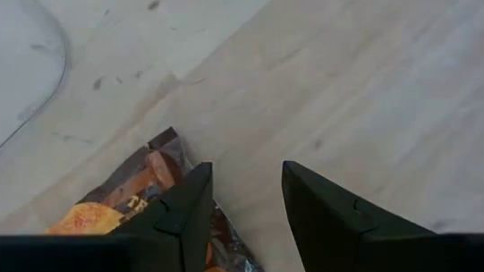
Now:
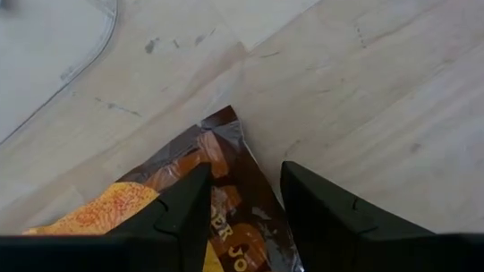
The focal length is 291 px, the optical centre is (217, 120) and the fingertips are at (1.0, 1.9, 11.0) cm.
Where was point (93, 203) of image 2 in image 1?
[57, 224]
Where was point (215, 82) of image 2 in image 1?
[154, 109]
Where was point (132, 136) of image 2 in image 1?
[87, 162]
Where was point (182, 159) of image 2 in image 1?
[134, 178]
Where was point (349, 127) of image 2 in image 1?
[264, 134]
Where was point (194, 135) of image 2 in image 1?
[143, 155]
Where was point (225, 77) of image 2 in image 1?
[163, 103]
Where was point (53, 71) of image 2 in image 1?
[9, 112]
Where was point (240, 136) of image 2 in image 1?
[181, 153]
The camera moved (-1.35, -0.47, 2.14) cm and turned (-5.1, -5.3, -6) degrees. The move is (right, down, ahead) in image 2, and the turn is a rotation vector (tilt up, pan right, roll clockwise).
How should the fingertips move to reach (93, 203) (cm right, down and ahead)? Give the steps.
Match in image 1: (57, 224)
Lens distortion: small
Corrected for the turn = (57, 224) rotated by (5.1, 5.3, 6) degrees = (86, 177)
Shift in y = 177 - 203 = -26 px
Pixels from centre = 177 - 120 = 57 px
Depth = (focal length * move down - pixels from centre * move ahead) / shift = (291 * (-0.47) - 57 * 2.14) / (-26) = (-136.77 - 121.98) / (-26) = -258.75 / (-26) = 10.0 cm
Right of the camera = (x - centre x) * depth / focal length = (93 - 217) * 10.0 / 291 = -4.3 cm
Down from the camera = (y - centre y) * depth / focal length = (203 - 120) * 10.0 / 291 = 2.9 cm
Offset = (right, down, depth) - fingertips = (-4.3, 2.9, 10.0) - (1.0, 1.9, 11.0) = (-5.3, 1.0, -1.0) cm
If I closed now, would that point be between the fingertips? no
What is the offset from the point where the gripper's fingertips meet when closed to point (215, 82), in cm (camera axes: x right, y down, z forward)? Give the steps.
Match in image 1: (154, 109)
Lens distortion: small
Corrected for the turn = (154, 109) rotated by (5.1, 5.3, 6) degrees = (184, 78)
Shift in x = 184 - 215 = -31 px
Pixels from centre = 184 - 217 = -33 px
Depth = (focal length * move right - pixels from centre * move ahead) / shift = (291 * (-1.35) - (-33) * 2.14) / (-31) = (-392.85 - (-70.62)) / (-31) = -322.23 / (-31) = 10.4 cm
Right of the camera = (x - centre x) * depth / focal length = (215 - 217) * 10.4 / 291 = -0.1 cm
Down from the camera = (y - centre y) * depth / focal length = (82 - 120) * 10.4 / 291 = -1.4 cm
Offset = (right, down, depth) - fingertips = (-0.1, -1.4, 10.4) - (1.0, 1.9, 11.0) = (-1.1, -3.3, -0.6) cm
If I closed now, would that point be between the fingertips? no
